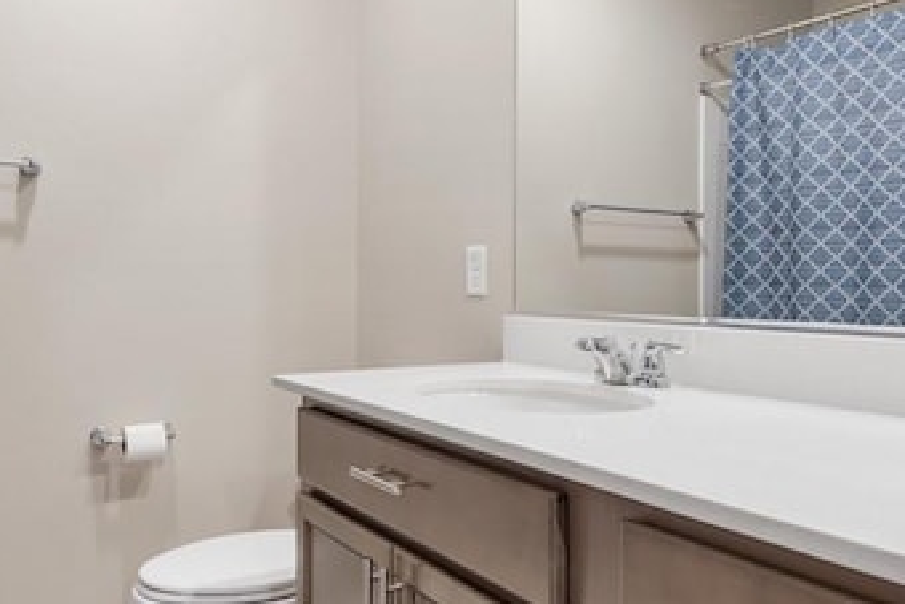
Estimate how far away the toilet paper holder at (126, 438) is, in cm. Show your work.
Edges: (89, 444), (175, 436)
Actual size ~ 22.2 cm
Size in the image = sqrt((175 - 89)**2 + (444 - 436)**2) = 86 px
Focal length ~ 770 px
Distance from the camera = focal length * actual size / size in the image = 770 * 22.2 / 86 = 198.8 cm
